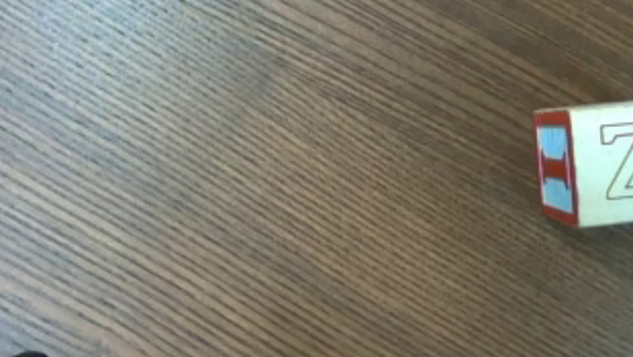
- Quick one: depth of the surface at x=195, y=29?
a. 89.5cm b. 31.5cm c. 53.1cm d. 18.7cm
- d
- What's the as-the-crow-flies distance from the surface at x=68, y=311 to the surface at x=589, y=162?
a. 7.6cm b. 27.7cm c. 4.0cm d. 14.5cm
- d
- the depth at the surface at x=68, y=311?
a. 42.3cm b. 19.3cm c. 8.8cm
- b
- camera to the surface at x=589, y=162 longer than camera to the surface at x=429, y=319?
a. No b. Yes
- a
- How far away does the surface at x=529, y=343 sit from the point where this was shot?
a. 38.1cm b. 19.1cm
- b
